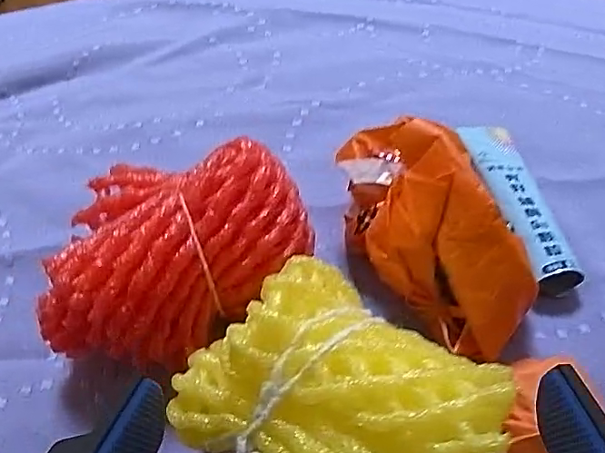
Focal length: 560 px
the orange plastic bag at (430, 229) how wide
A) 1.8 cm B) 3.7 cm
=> B
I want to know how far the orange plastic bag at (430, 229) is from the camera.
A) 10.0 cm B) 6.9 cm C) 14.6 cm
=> C
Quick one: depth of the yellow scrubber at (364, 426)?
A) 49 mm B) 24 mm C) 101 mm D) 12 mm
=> C
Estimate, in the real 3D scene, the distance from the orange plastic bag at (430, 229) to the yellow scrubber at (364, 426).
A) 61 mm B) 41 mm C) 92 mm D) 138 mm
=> A
